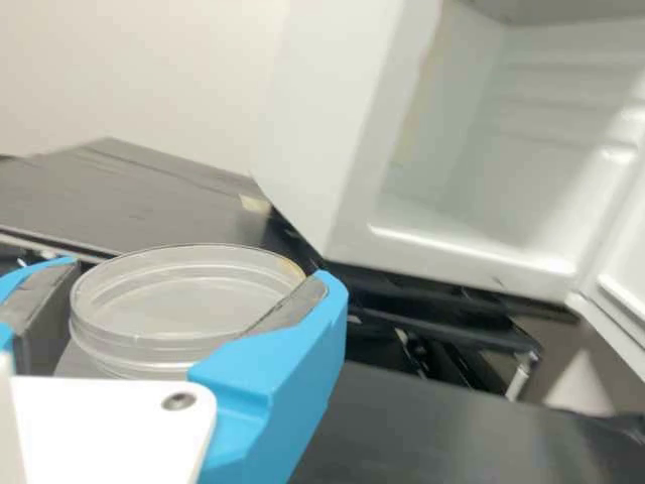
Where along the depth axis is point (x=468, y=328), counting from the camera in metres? 0.450 m.
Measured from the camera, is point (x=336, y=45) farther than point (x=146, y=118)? No.
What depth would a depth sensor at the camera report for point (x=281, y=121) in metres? 0.564 m.
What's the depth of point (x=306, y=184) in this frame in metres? 0.444 m.
